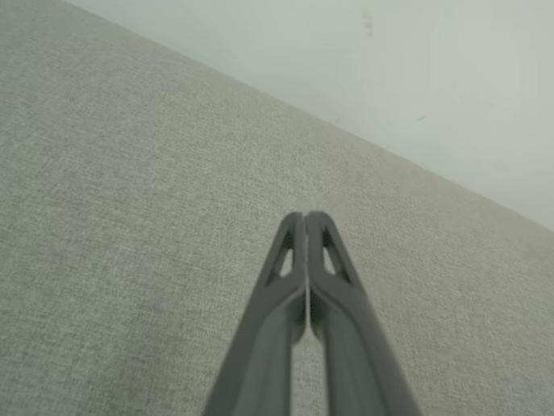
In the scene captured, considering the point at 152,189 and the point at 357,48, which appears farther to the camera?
the point at 357,48

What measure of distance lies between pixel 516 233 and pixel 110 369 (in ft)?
1.43

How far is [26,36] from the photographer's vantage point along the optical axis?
285 millimetres

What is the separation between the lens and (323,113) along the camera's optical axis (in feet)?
2.14

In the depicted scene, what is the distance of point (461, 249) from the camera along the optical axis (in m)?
0.33

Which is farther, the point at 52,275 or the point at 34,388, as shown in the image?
the point at 52,275

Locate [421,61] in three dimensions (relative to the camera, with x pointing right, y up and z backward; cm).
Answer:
(22.4, 22.7, -58.8)

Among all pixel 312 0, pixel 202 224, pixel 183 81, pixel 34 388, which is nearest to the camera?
pixel 34 388

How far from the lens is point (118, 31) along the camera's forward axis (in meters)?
0.37

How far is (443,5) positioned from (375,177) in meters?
0.35

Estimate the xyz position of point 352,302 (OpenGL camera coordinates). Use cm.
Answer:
(1.4, -1.7, -7.2)

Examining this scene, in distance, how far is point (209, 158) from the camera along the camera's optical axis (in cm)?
26.4

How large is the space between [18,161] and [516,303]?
1.160 ft

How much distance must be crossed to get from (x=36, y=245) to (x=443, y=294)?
0.24m

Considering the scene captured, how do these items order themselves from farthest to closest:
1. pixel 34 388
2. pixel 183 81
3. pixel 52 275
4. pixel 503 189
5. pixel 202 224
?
pixel 503 189
pixel 183 81
pixel 202 224
pixel 52 275
pixel 34 388

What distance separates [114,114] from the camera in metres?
0.26

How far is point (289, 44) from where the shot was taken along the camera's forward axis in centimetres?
57.9

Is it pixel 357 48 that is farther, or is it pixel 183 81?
pixel 357 48

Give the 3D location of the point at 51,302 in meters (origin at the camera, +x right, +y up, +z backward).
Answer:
(-0.089, -0.037, -0.160)

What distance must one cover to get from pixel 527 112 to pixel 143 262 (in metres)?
0.69

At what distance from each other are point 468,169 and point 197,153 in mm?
603

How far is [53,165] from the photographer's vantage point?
207mm

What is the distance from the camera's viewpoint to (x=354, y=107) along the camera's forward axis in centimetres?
64.0
